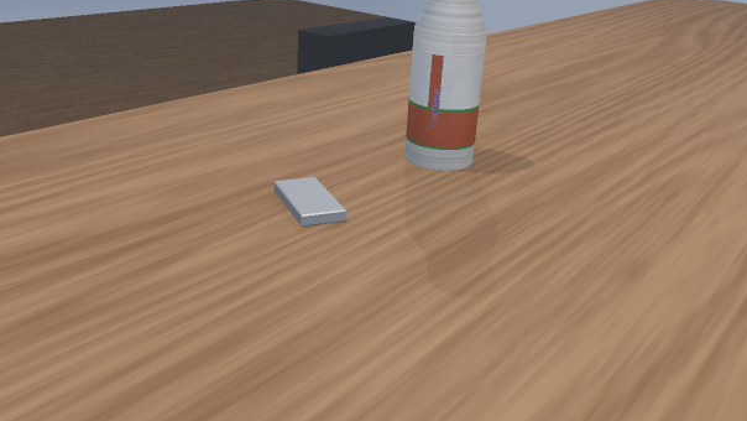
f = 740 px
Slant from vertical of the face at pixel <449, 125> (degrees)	0
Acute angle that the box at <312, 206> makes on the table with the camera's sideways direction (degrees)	67
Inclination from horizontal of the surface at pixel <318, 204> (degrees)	0
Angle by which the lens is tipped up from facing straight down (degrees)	66
